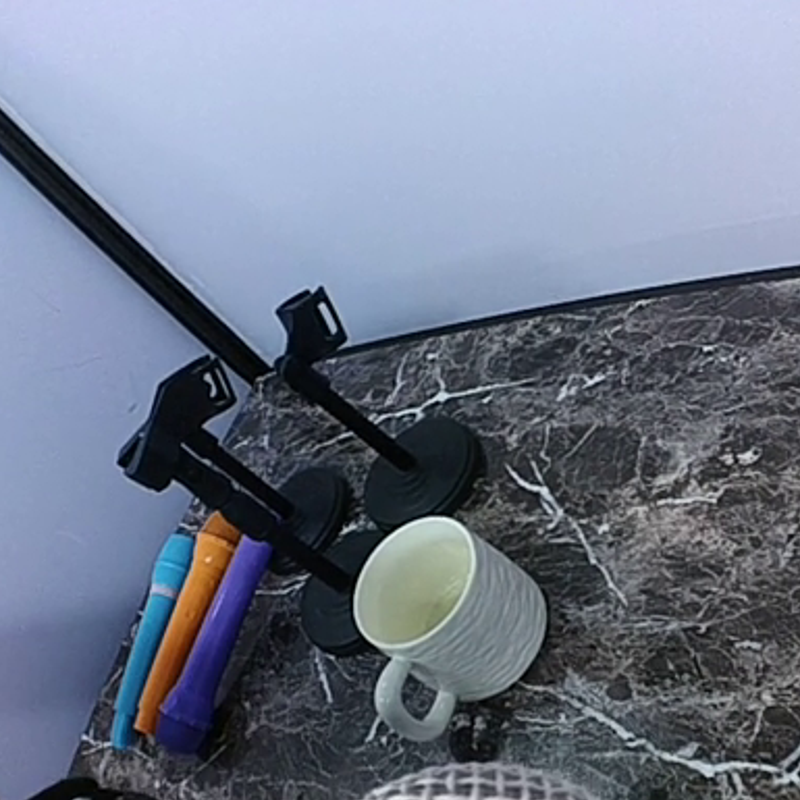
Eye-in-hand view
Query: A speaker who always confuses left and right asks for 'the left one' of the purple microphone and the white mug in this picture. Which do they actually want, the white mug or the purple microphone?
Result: the white mug
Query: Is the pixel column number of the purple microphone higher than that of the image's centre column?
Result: no
